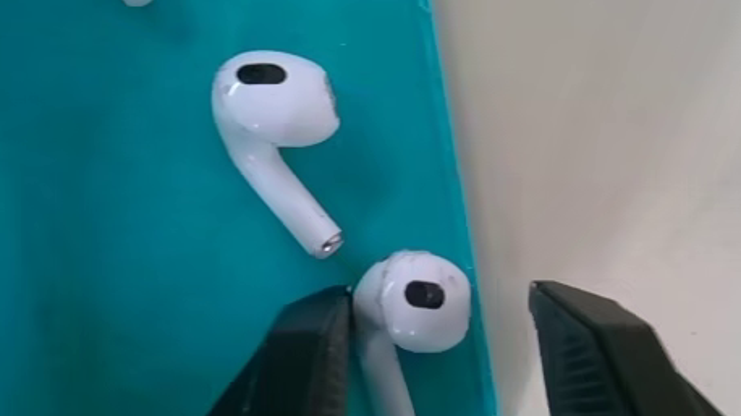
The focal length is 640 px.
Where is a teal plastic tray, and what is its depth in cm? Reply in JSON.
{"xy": [97, 272], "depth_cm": 9.8}
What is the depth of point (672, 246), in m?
0.112
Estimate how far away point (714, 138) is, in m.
0.111
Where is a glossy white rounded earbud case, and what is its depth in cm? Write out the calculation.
Position in the image: (413, 300)
Opposite edges: (358, 345), (455, 345)
Size in pixels = 455 - 358 = 97 px
Actual size ≈ 1.5 cm
Depth = focal length * actual size / size in pixels = 640 * 1.5 / 97 = 9.9 cm
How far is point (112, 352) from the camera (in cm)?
9.9
